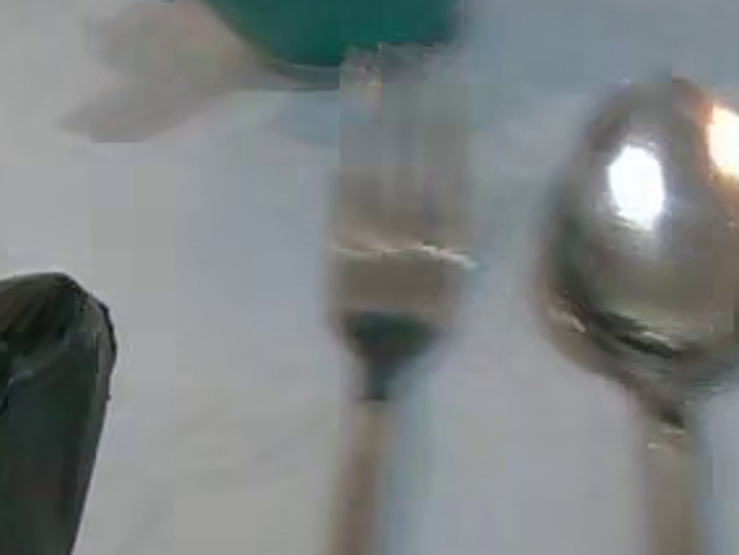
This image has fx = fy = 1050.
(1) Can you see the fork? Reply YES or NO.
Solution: YES.
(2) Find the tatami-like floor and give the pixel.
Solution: I can't tell, because I don't see any tatami-like floor.
